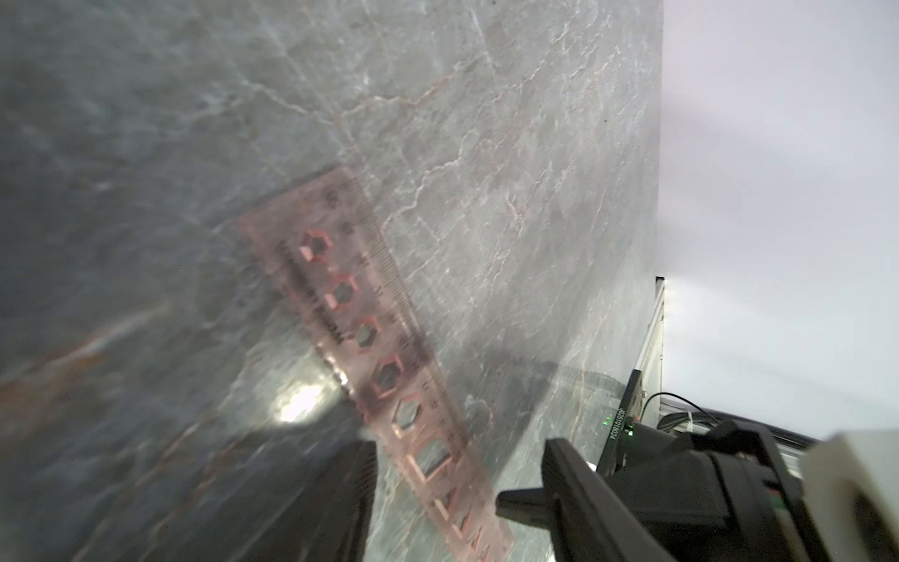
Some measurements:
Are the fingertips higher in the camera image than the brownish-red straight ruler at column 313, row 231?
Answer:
no
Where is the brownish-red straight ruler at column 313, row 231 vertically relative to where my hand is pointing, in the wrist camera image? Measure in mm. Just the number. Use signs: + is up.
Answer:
+62
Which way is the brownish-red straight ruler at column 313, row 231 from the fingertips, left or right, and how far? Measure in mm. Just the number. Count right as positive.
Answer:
-35
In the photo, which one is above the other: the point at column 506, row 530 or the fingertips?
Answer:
the fingertips
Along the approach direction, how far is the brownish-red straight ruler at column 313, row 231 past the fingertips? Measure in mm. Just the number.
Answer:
14
